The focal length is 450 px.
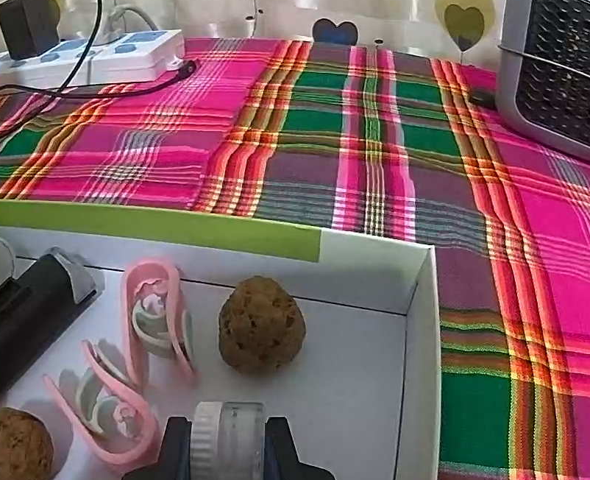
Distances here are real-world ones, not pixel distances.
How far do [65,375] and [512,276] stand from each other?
0.186m

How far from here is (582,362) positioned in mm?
153

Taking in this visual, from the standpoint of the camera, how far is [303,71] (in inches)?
13.96

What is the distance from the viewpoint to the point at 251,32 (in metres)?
0.449

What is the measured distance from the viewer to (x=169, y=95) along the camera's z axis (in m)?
0.317

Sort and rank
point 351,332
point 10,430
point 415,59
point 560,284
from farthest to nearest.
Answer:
point 415,59 > point 560,284 > point 351,332 > point 10,430

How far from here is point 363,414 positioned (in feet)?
0.439

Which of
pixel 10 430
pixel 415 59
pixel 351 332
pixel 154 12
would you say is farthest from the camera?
pixel 154 12

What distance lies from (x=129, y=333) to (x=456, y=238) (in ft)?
0.484

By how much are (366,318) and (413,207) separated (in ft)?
0.254

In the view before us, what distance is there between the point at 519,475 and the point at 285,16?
441 mm

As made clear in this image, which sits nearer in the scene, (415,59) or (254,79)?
(254,79)

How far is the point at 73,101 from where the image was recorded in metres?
0.322

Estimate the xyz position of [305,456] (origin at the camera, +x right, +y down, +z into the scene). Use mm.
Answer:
(5, 63, 123)

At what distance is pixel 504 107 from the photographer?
0.290 metres

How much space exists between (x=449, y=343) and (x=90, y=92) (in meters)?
0.324

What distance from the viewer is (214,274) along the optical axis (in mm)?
167

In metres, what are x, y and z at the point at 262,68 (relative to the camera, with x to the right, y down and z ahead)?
(-0.023, -0.143, 0.359)

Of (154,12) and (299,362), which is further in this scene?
(154,12)

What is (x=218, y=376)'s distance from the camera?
142 millimetres

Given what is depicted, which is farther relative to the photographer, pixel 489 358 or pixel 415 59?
pixel 415 59

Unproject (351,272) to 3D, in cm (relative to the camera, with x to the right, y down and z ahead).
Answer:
(1.9, 1.1, 15.6)

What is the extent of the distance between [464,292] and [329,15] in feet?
1.139
